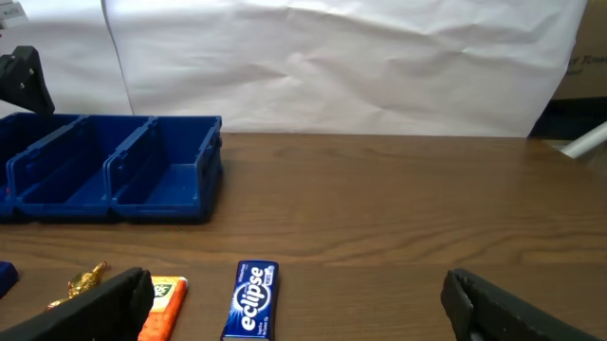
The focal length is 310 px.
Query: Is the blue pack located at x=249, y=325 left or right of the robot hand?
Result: left
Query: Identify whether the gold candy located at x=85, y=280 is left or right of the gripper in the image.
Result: left
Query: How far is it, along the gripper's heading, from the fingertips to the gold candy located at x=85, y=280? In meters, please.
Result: 0.127
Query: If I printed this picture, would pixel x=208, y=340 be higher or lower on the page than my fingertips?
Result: lower
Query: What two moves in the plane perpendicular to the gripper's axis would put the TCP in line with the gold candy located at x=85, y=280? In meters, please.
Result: left: 0.202, then down: 0.149
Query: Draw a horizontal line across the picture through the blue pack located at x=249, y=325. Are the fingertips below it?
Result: no
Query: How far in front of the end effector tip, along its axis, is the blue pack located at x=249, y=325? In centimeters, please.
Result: 8.3
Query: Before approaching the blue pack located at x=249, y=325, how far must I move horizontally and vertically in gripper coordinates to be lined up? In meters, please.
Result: left: 0.042, then down: 0.145
